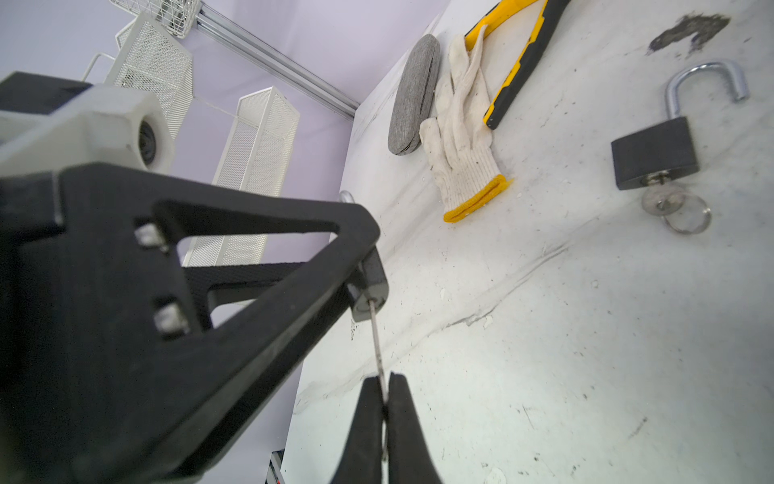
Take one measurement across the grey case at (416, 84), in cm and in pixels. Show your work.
Actual size ≈ 16.0 cm
Endpoints: (402, 155), (427, 34)
Size in pixels = √((427 − 402)² + (155 − 34)²) = 124 px
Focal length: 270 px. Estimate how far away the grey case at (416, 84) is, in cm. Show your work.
Distance from the camera = focal length × actual size ÷ size in pixels = 270 × 16.0 ÷ 124 = 34.8 cm
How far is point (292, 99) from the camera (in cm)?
62.9
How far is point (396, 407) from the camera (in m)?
0.08
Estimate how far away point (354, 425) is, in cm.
7.2
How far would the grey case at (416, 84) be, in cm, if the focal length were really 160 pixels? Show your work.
Distance from the camera = focal length × actual size ÷ size in pixels = 160 × 16.0 ÷ 124 = 20.6 cm
